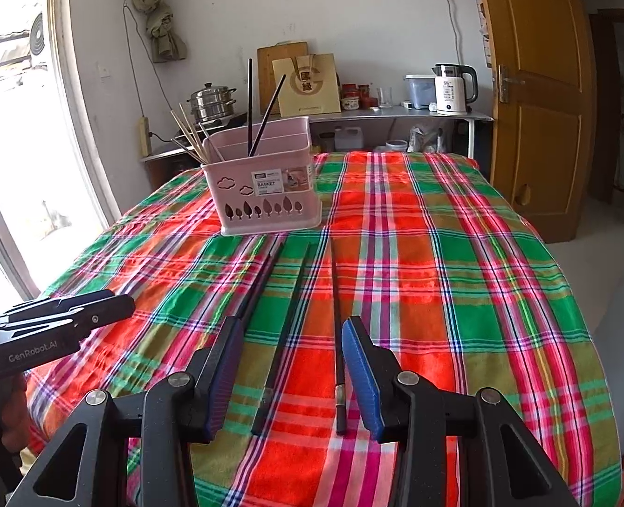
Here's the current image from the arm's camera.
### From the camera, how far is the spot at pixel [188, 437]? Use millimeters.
59 mm

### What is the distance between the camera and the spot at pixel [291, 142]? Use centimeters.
37.1 cm

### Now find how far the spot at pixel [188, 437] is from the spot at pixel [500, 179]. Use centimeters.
155.5 cm

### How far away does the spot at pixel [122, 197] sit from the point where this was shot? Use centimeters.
129.5 cm

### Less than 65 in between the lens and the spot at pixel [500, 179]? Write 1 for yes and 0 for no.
1

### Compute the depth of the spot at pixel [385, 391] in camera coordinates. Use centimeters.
7.4 cm

